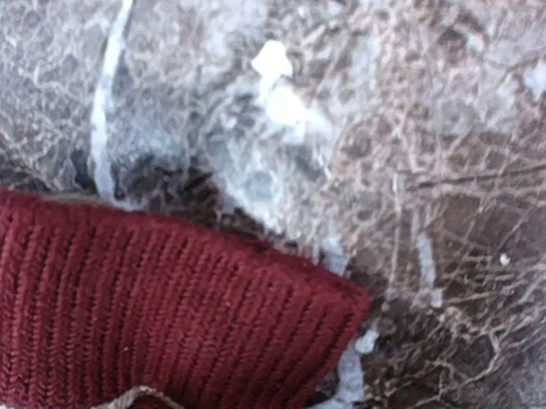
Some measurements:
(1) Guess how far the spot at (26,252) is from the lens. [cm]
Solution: 6.9 cm.
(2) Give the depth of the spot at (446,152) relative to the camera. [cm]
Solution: 7.0 cm.
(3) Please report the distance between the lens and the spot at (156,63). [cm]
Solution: 8.0 cm.
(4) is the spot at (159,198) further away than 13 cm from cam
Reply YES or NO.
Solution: NO.
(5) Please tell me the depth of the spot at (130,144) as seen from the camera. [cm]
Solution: 8.6 cm.
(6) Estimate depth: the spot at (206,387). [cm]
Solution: 8.1 cm.
